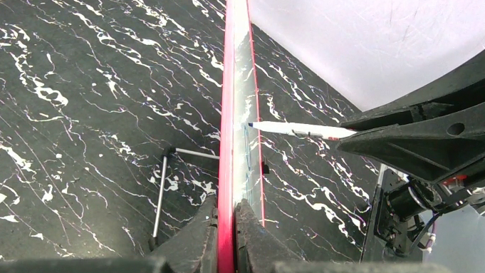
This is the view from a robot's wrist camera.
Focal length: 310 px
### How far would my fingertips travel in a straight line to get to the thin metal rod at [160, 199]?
~0.274 metres.

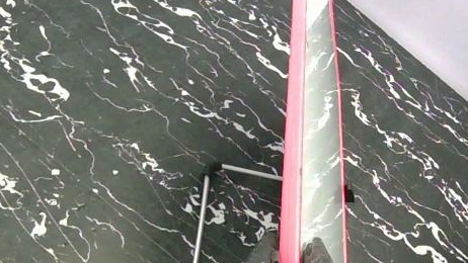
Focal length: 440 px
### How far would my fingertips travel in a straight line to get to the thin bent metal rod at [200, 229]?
~0.270 metres.

